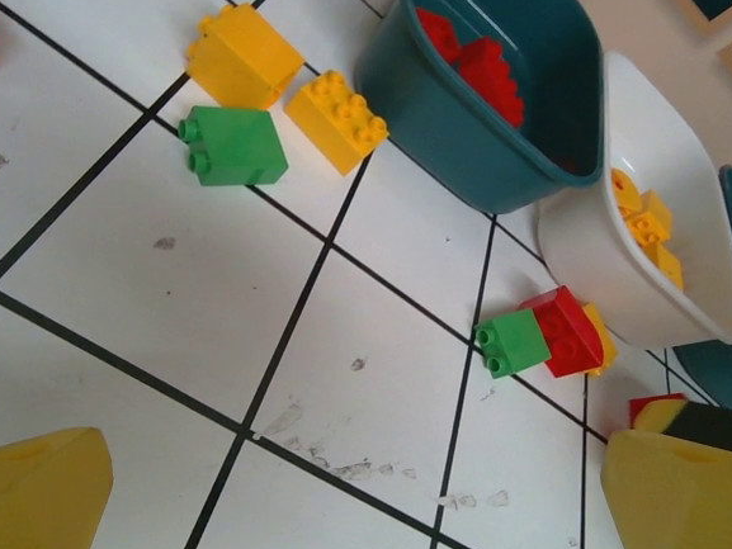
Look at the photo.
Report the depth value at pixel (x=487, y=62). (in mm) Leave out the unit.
332
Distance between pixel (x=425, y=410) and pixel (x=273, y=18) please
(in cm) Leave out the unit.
23
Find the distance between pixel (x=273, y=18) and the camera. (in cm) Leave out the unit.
29
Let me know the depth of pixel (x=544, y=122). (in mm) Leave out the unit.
398
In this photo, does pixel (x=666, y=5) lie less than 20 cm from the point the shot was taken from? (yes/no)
No.
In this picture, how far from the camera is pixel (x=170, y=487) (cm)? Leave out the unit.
17
